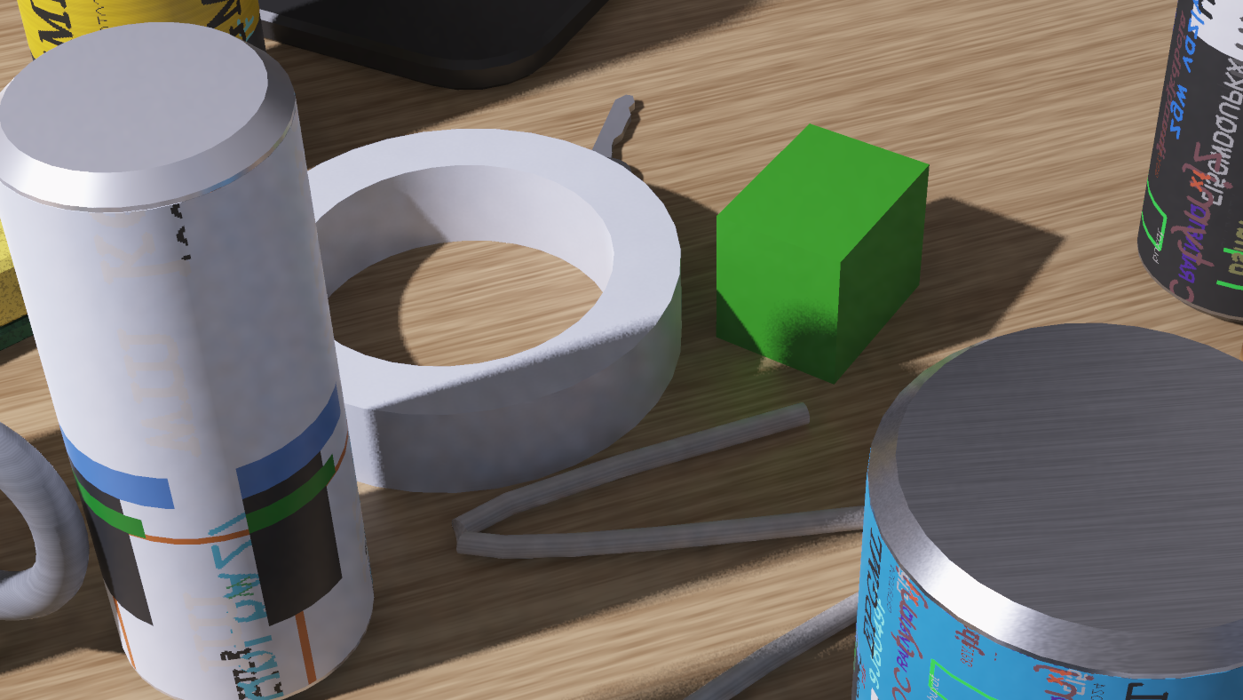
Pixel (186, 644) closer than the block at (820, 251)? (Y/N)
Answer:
Y.
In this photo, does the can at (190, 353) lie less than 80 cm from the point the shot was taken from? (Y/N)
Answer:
Y.
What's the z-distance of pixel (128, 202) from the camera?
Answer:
From the look of it, pixel (128, 202) is 33.3 cm from the camera.
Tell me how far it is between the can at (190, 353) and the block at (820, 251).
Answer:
The 3D distance between the can at (190, 353) and the block at (820, 251) comes to 16.6 cm.
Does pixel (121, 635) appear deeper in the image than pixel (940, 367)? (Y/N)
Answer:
Y.
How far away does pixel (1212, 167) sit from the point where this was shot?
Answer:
Seen from the camera, pixel (1212, 167) lies at a depth of 47.5 cm.
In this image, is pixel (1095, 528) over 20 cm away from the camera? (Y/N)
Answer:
Y.
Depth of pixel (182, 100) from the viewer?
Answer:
The image puts pixel (182, 100) at a depth of 34.8 cm.
